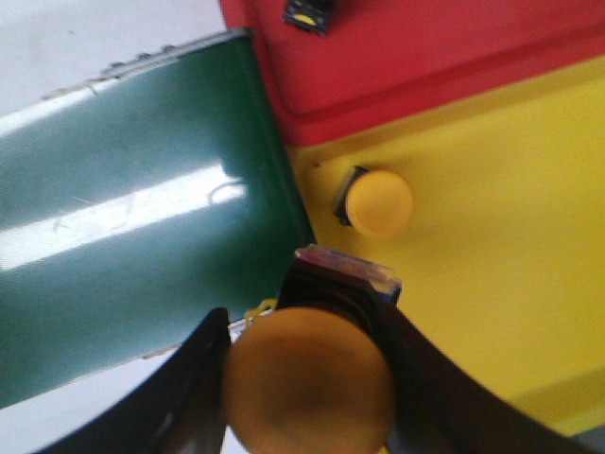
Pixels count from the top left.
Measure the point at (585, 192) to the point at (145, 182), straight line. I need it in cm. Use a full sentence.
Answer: The actual distance between the point at (585, 192) and the point at (145, 182) is close to 30.1 centimetres.
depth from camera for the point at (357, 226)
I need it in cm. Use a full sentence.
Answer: The distance from the camera to the point at (357, 226) is 25.6 centimetres.
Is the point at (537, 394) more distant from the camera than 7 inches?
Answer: yes
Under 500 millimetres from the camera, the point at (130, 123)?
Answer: yes
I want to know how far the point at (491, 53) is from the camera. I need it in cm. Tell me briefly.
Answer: The point at (491, 53) is at a depth of 32.6 centimetres.
